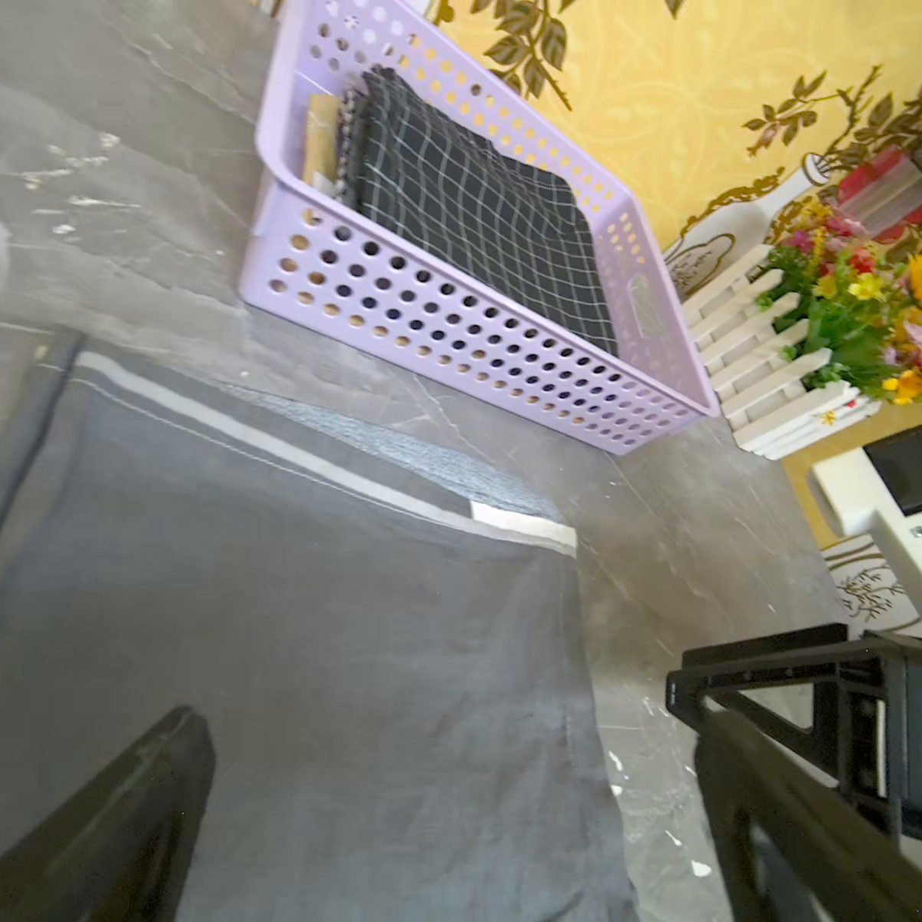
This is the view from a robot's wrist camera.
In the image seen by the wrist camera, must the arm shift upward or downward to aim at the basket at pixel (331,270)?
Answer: up
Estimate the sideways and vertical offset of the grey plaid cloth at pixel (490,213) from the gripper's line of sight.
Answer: 3.2 centimeters right and 6.2 centimeters up
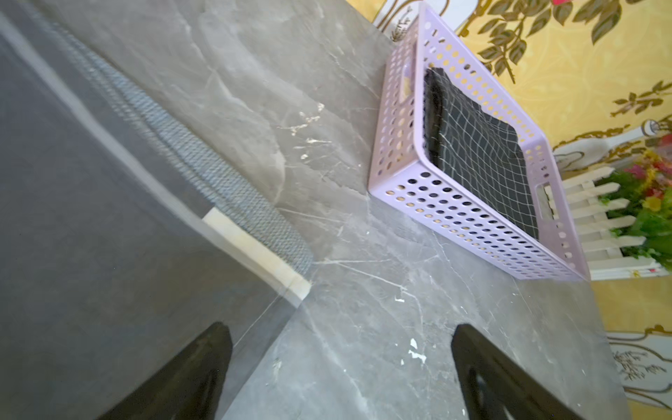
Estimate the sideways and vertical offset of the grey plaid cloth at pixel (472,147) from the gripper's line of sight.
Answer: 17.9 centimeters right and 0.9 centimeters up
